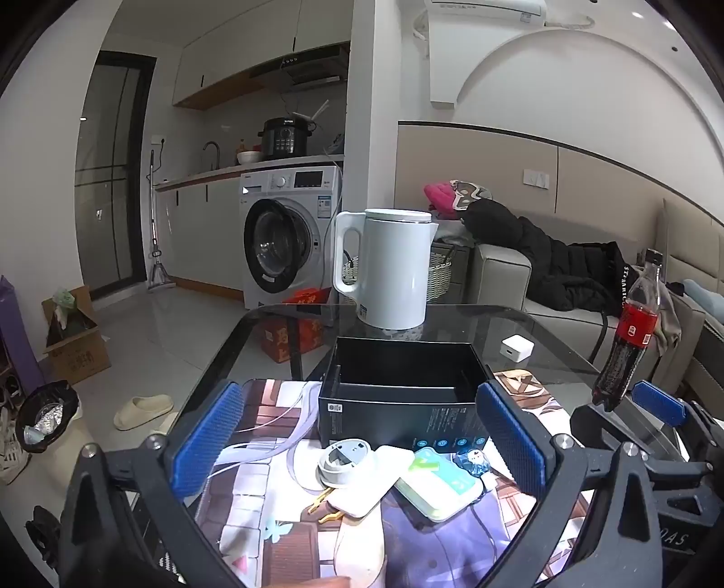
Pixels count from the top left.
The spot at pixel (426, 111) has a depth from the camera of 144.5 cm.
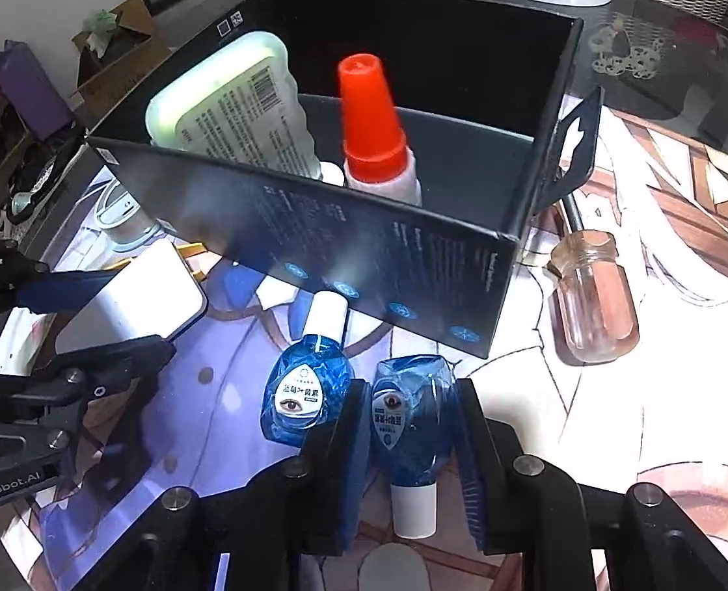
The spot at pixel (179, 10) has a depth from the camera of 167.5 cm.
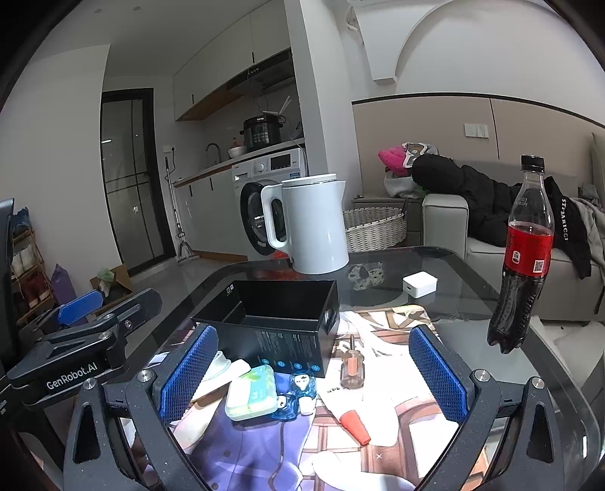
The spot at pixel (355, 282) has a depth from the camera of 47.6 cm.
